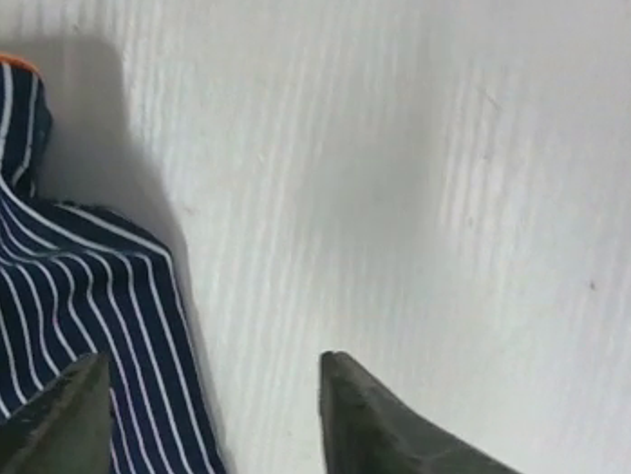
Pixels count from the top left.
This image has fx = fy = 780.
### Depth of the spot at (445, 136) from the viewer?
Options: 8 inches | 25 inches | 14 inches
8 inches

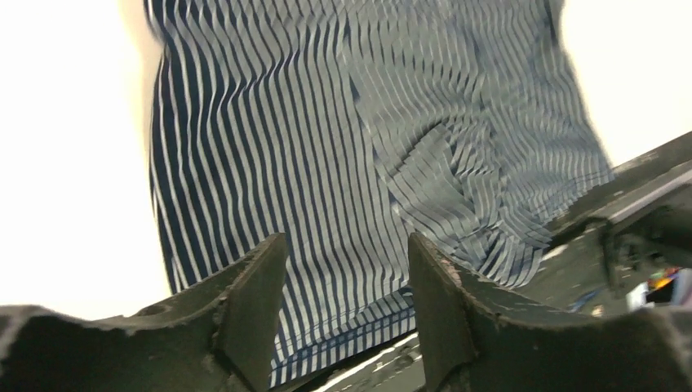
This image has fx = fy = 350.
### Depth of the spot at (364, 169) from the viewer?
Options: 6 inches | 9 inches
9 inches

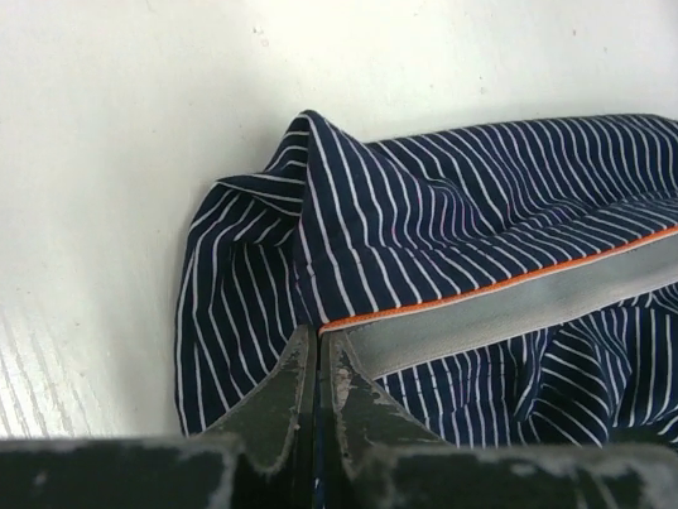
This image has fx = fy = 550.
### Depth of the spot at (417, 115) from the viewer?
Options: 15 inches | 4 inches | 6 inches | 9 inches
9 inches

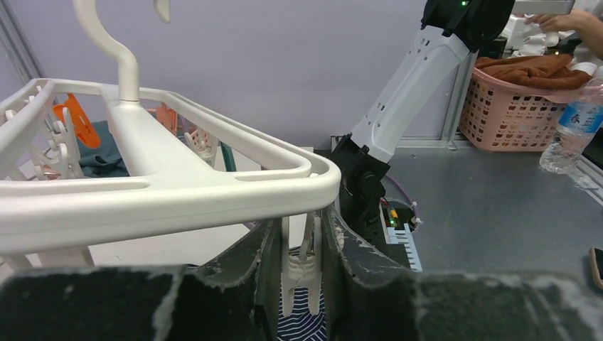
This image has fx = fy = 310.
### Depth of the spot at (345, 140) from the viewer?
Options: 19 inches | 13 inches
19 inches

